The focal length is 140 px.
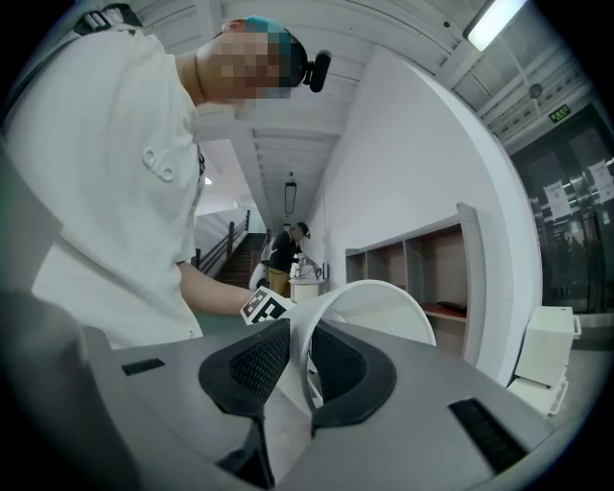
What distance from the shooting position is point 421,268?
0.539 meters

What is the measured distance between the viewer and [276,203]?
3.564 m

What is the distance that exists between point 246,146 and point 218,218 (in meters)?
2.967

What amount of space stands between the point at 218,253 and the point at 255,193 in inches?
90.62

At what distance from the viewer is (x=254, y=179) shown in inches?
95.68

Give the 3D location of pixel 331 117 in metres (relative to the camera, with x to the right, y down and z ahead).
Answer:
(0.280, -1.503, 1.348)

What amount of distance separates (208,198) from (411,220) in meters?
4.551

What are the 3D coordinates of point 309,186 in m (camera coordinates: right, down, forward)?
(0.043, -1.245, 2.865)

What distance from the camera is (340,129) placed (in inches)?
57.15

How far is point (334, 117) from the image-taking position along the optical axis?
4.410 ft

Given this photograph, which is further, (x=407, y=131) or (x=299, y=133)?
(x=299, y=133)

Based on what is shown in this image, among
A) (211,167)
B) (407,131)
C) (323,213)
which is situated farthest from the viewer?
(211,167)

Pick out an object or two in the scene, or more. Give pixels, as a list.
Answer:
- white lamp shade (384, 308)

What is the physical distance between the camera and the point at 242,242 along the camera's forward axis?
5251 mm

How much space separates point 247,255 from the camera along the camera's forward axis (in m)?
4.746

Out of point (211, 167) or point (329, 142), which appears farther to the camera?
point (211, 167)

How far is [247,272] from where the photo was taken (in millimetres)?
4107

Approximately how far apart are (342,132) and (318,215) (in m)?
1.533
